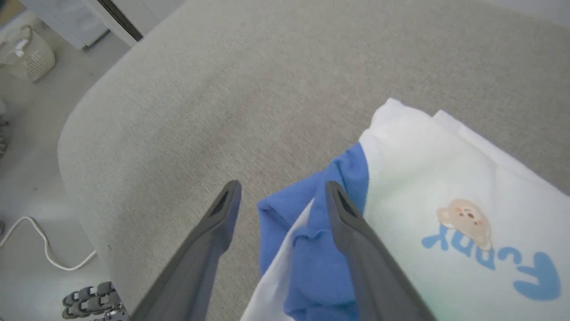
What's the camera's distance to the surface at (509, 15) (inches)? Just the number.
7.1

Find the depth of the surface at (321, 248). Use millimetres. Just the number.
124

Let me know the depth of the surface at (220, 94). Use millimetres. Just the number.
238

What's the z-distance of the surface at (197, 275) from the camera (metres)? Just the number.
0.064

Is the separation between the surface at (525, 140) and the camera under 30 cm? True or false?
True

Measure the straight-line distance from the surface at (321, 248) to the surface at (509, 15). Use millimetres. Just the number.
259

